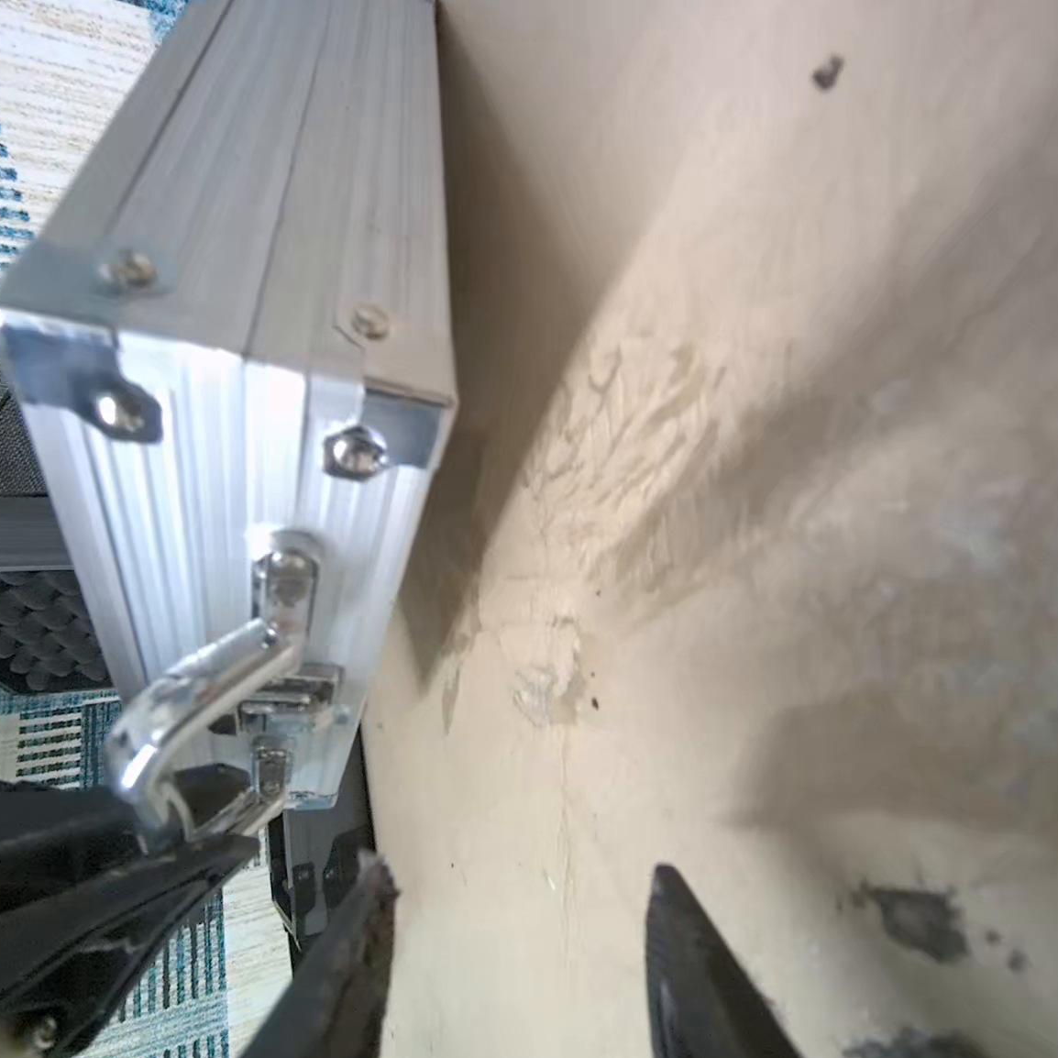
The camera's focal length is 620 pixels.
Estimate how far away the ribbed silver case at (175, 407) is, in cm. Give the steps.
Real span ≈ 6.6 cm
Edges: (24, 416), (454, 392)
Apparent span = √((454 − 24)² + (416 − 392)²) = 431 px
Depth = focal length × real span / apparent span = 620 × 6.6 / 431 = 9.5 cm
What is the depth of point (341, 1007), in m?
0.068
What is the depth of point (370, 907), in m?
0.082
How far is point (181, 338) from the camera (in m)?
0.090
